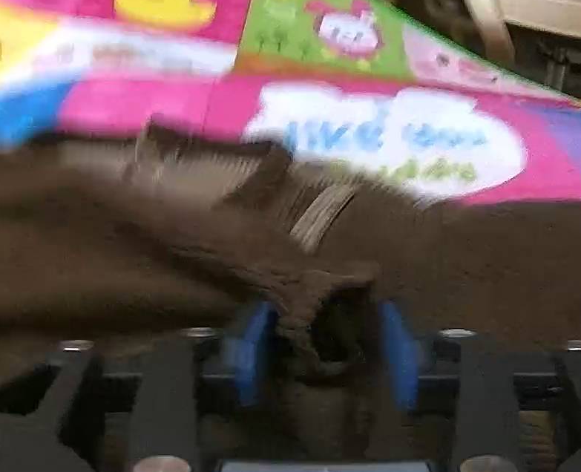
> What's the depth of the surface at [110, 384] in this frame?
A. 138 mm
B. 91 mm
B
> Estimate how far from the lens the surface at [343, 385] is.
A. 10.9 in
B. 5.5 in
B
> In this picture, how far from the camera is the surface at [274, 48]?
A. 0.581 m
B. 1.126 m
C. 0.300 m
A
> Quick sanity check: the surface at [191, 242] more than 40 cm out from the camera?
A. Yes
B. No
B
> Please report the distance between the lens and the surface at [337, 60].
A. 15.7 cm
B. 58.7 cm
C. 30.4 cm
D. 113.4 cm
B
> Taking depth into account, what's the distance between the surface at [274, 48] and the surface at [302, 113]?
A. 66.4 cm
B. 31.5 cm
B
